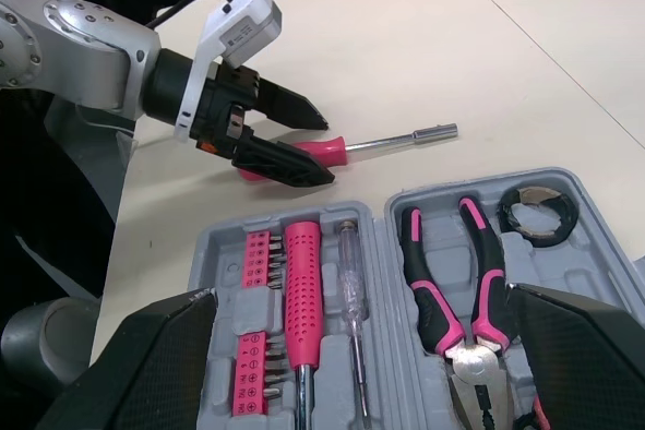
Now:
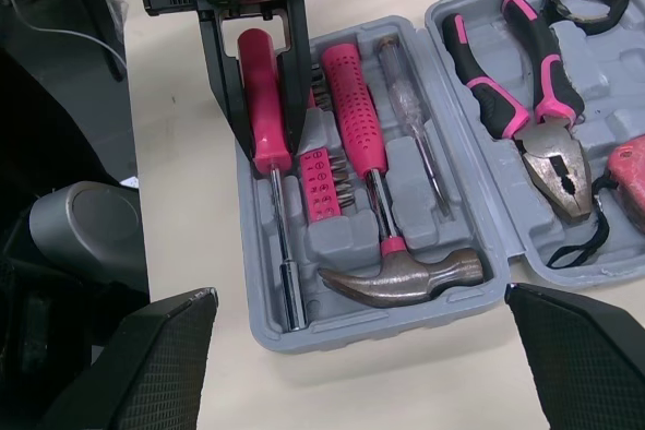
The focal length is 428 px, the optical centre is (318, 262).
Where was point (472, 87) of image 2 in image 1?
[414, 290]
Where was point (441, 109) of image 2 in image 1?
[380, 310]
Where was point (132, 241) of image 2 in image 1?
hidden
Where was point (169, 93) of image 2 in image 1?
[149, 236]
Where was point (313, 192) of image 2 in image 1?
[242, 381]
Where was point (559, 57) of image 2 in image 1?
[502, 272]
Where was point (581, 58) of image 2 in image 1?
[523, 275]
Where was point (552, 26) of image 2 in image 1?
[501, 236]
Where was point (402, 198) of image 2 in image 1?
[323, 404]
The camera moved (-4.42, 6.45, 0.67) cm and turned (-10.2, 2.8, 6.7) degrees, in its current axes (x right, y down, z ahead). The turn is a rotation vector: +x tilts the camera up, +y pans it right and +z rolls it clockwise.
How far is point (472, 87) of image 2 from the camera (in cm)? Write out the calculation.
Same point in image 1: (414, 290)
Lens distortion: small
With the camera's turn undone = (414, 290) rotated by (10.2, -2.8, -6.7) degrees = (391, 204)
Parallax in y = 204 - 87 = 117 px
Pixels from centre = 204 - 262 = -58 px
Depth = (focal length * move down - pixels from centre * move ahead) / parallax = (428 * 6.45 - (-58) * 0.67) / 117 = (2760.6 - (-38.86)) / 117 = 2799.46 / 117 = 23.9 cm
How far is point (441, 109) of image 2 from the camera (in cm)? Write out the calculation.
Same point in image 1: (380, 310)
Lens distortion: small
With the camera's turn undone = (380, 310) rotated by (10.2, -2.8, -6.7) degrees = (359, 227)
Parallax in y = 227 - 109 = 118 px
Pixels from centre = 227 - 262 = -35 px
Depth = (focal length * move down - pixels from centre * move ahead) / parallax = (428 * 6.45 - (-35) * 0.67) / 118 = (2760.6 - (-23.45)) / 118 = 2784.05 / 118 = 23.6 cm
